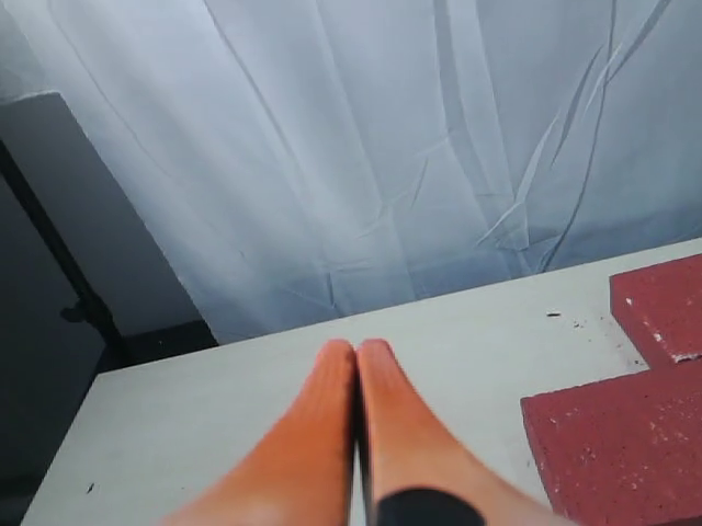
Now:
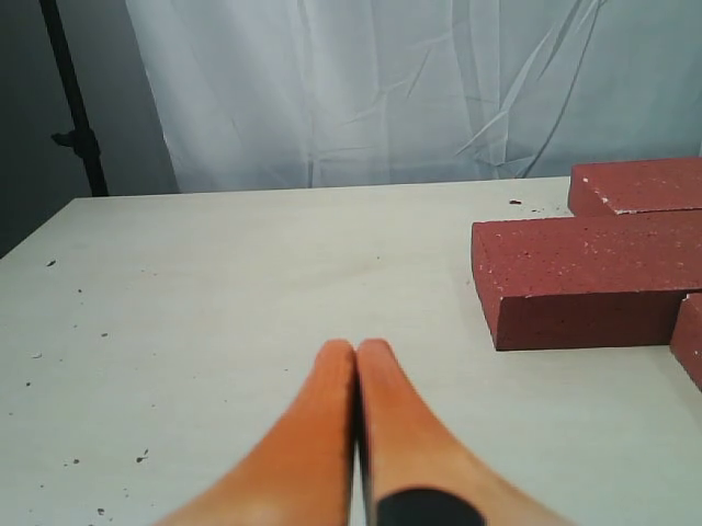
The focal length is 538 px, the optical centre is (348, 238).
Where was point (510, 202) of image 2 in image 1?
[548, 315]
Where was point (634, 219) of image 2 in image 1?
[697, 370]
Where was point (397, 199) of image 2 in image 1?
[426, 325]
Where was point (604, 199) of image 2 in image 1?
[657, 337]
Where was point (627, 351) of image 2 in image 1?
out of view
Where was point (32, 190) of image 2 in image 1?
[52, 355]
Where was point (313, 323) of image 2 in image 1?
out of view
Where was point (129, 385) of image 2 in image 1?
out of view
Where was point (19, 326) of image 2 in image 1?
out of view
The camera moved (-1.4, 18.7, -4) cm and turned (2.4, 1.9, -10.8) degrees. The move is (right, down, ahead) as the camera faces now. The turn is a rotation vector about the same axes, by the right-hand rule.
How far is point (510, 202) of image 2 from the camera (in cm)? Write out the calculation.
Same point in image 1: (548, 315)
Lens distortion: small
Corrected for the turn = (548, 315) rotated by (-2.4, -1.9, 10.8) degrees = (510, 371)
Shift in y = 371 - 202 = 169 px
Pixels from centre = 371 - 238 = 133 px
Depth = (focal length × move down - pixels from centre × move ahead) / shift = (538 × 18.7 - 133 × (-4)) / 169 = (10060.6 - (-532)) / 169 = 10592.6 / 169 = 62.7 cm
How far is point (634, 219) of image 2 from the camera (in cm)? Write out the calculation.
Same point in image 1: (697, 370)
Lens distortion: small
Corrected for the turn = (697, 370) rotated by (-2.4, -1.9, 10.8) degrees = (644, 452)
Shift in y = 452 - 219 = 233 px
Pixels from centre = 452 - 238 = 214 px
Depth = (focal length × move down - pixels from centre × move ahead) / shift = (538 × 18.7 - 214 × (-4)) / 233 = (10060.6 - (-856)) / 233 = 10916.6 / 233 = 46.9 cm
